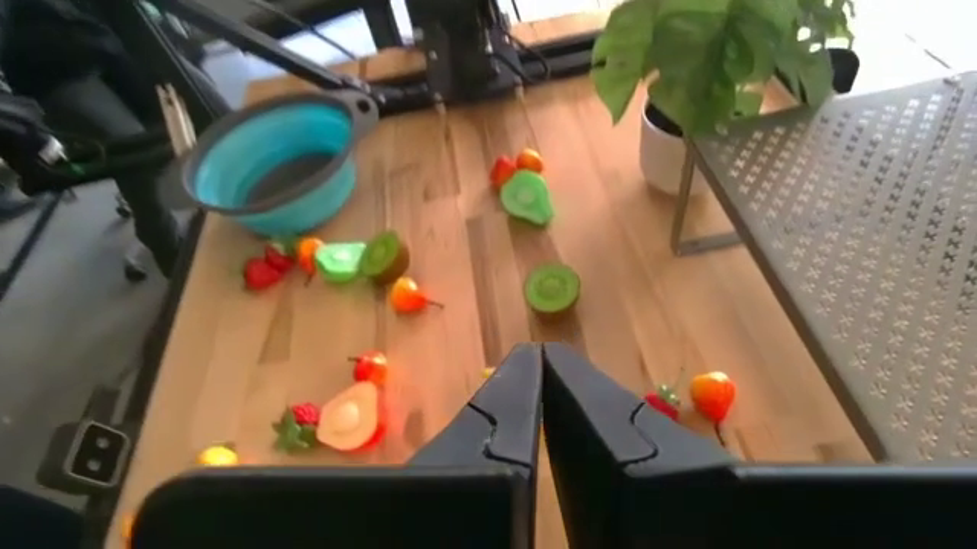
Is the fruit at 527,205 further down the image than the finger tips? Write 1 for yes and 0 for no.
0.
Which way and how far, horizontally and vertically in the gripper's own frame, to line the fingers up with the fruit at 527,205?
1.8 cm to the right, 5.6 cm down.
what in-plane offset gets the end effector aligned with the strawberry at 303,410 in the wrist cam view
16.9 cm to the left, 18.6 cm down.
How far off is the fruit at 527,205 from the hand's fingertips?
About 41.1 cm.
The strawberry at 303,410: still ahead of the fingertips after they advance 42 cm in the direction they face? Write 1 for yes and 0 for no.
0
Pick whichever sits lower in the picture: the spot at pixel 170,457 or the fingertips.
The spot at pixel 170,457.
